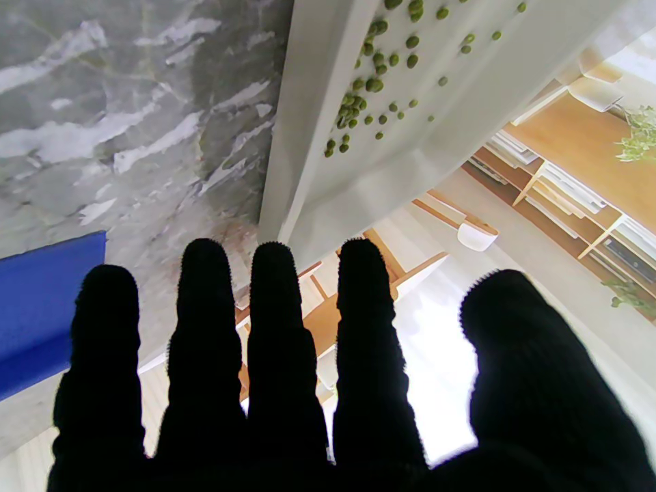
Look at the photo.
<question>depth from camera for the beans near <369, 85>
(Unit: cm)</question>
<answer>19.0 cm from the camera.</answer>
<question>What distance is the spot at pixel <645, 197> from the camera at, in cm?</question>
<answer>That's 58.0 cm.</answer>
<question>Which lies at the greater depth: the spot at pixel <61, 337> or the spot at pixel <643, 198>?</question>
<answer>It's the spot at pixel <643, 198>.</answer>
<question>Is the spot at pixel <155, 419> in excess of 20 cm from the lens? (yes/no)</question>
<answer>Yes</answer>
<question>what depth is the spot at pixel <534, 120> at
(Unit: cm)</question>
<answer>About 66.2 cm.</answer>
